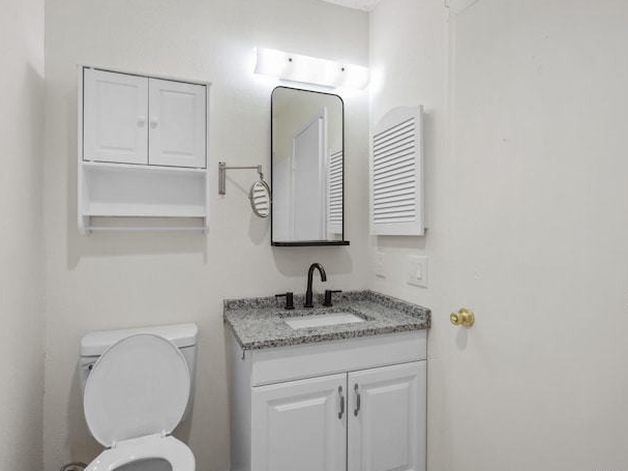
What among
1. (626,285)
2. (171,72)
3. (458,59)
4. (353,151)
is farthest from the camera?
(353,151)

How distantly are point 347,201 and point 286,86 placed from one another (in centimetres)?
72

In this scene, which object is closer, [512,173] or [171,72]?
[512,173]

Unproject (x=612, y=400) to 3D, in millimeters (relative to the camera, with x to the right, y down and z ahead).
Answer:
(788, 434, 943)

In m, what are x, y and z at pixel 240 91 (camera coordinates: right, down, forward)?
(-0.38, -0.75, 1.85)

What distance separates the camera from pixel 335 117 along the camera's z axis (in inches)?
80.5

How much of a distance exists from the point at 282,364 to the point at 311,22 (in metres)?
1.82

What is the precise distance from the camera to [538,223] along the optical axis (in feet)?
3.70

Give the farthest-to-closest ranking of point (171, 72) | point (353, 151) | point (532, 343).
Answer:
point (353, 151)
point (171, 72)
point (532, 343)

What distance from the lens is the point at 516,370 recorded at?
120cm

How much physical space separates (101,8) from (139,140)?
0.66m

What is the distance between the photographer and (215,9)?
180cm

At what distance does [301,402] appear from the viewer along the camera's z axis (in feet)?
4.66

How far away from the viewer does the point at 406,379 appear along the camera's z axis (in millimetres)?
1602

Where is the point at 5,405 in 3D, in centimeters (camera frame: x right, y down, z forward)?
(-103, 57, 116)

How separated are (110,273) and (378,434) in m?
1.40

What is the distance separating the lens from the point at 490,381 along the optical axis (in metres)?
1.29

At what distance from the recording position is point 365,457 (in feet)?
4.97

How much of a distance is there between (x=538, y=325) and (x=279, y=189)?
1.30 metres

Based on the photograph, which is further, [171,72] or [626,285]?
[171,72]

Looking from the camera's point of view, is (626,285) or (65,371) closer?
(626,285)

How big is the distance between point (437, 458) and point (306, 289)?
38.9 inches

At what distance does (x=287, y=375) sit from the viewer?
140 centimetres
